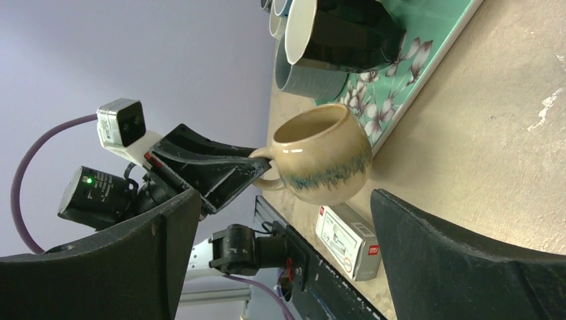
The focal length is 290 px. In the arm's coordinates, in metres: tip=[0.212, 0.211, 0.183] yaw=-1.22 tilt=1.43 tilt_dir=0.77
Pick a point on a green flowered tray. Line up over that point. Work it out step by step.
Green flowered tray: at (378, 93)
Going straight down, the gripper lands at: (515, 203)
Offset right in the picture ≈ -0.127 m
Offset up in the picture ≈ 0.144 m
Picture right, in the arm's axes = (cos(yaw), sin(yaw)) = (cos(-1.22), sin(-1.22)) = (0.344, -0.939)
Picture up, in the arm's axes = (-sin(yaw), cos(yaw)) = (0.939, 0.344)
Move = offset right · picture right + offset up · picture up = -0.127 · (0.344, -0.939) + 0.144 · (0.939, 0.344) = (0.092, 0.169) m
Target = tip + move = (0.212, 0.211) + (0.092, 0.169) = (0.304, 0.380) m
Length of the move = √(0.092² + 0.169²) = 0.192 m
Lined up to begin with (within 0.02 m)? 0.192 ≥ 0.02, so no
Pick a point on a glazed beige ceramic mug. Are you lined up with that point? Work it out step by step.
Glazed beige ceramic mug: at (319, 150)
Going straight down, the gripper lands at: (515, 203)
Offset right in the picture ≈ -0.088 m
Offset up in the picture ≈ 0.053 m
Picture right, in the arm's axes = (cos(yaw), sin(yaw)) = (cos(-1.22), sin(-1.22)) = (0.344, -0.939)
Picture up, in the arm's axes = (-sin(yaw), cos(yaw)) = (0.939, 0.344)
Move = offset right · picture right + offset up · picture up = -0.088 · (0.344, -0.939) + 0.053 · (0.939, 0.344) = (0.019, 0.101) m
Target = tip + move = (0.212, 0.211) + (0.019, 0.101) = (0.231, 0.312) m
Length of the move = √(0.019² + 0.101²) = 0.103 m
Lined up (within 0.02 m)? 0.103 ≥ 0.02, so no
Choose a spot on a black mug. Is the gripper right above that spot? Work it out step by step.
Black mug: at (342, 33)
Going straight down, the gripper lands at: (515, 203)
Offset right in the picture ≈ -0.071 m
Offset up in the picture ≈ 0.169 m
Picture right, in the arm's axes = (cos(yaw), sin(yaw)) = (cos(-1.22), sin(-1.22)) = (0.344, -0.939)
Picture up, in the arm's axes = (-sin(yaw), cos(yaw)) = (0.939, 0.344)
Move = offset right · picture right + offset up · picture up = -0.071 · (0.344, -0.939) + 0.169 · (0.939, 0.344) = (0.134, 0.125) m
Target = tip + move = (0.212, 0.211) + (0.134, 0.125) = (0.346, 0.336) m
Length of the move = √(0.134² + 0.125²) = 0.183 m
Lined up (within 0.02 m)? 0.183 ≥ 0.02, so no
